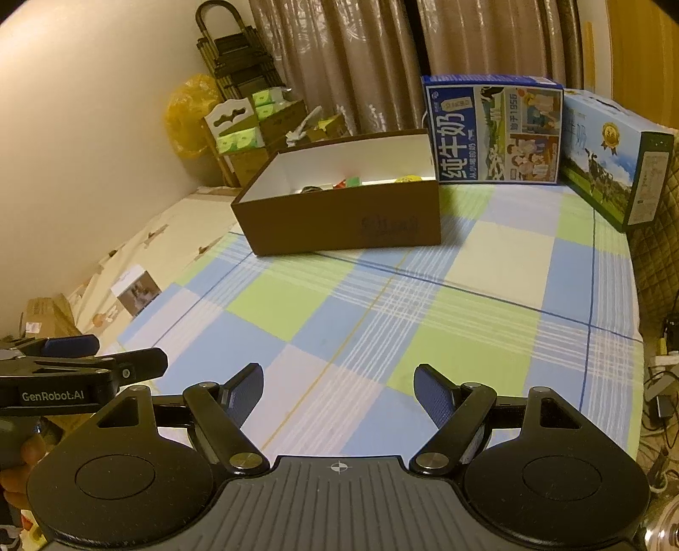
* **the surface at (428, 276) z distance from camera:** 45.1 cm.
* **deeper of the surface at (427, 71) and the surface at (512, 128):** The surface at (427, 71).
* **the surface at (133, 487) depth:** 4.1 cm.
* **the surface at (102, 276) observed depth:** 136.8 cm.
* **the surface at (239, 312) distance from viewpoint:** 48.8 cm.
